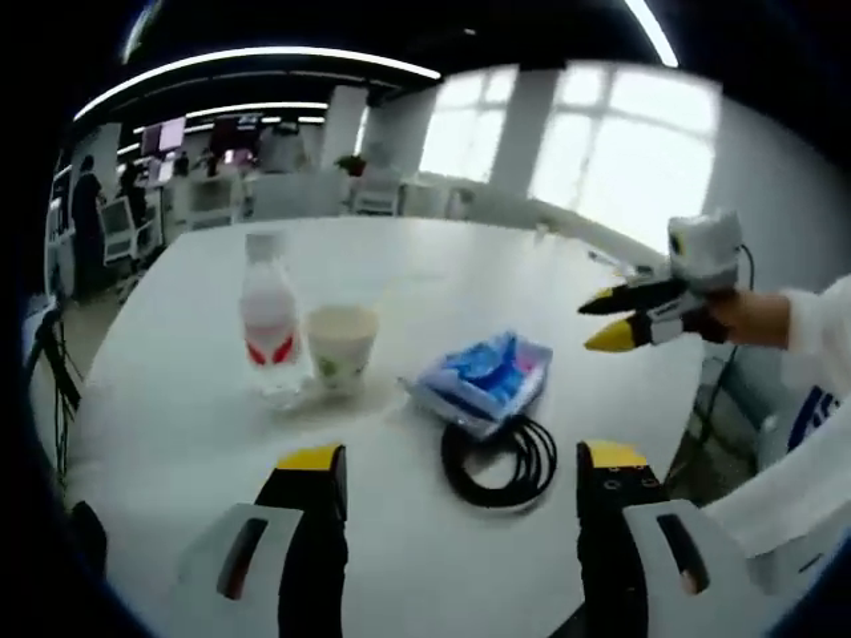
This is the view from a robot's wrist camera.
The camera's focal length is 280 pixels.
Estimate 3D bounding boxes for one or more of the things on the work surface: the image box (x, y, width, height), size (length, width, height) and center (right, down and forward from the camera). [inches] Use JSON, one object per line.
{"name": "blue plastic packet", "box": [402, 331, 150, 110], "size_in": [7.9, 4.6, 2.5], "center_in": [3.1, 2.5, 12.6]}

